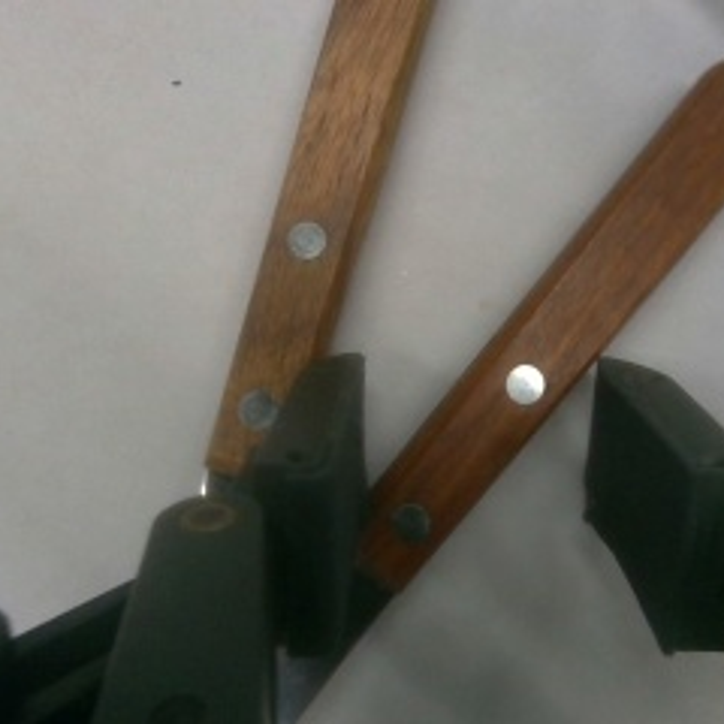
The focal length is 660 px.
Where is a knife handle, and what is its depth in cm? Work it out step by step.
Pixel: (713, 140)
Edges: (525, 296), (595, 353)
Apparent span = sqrt((595 - 525)**2 + (353 - 296)**2) = 90 px
Real span ~ 1.4 cm
Depth = focal length * real span / apparent span = 660 * 1.4 / 90 = 10.3 cm
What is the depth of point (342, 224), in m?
0.10
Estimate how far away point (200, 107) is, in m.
0.12
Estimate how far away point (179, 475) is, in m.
0.11
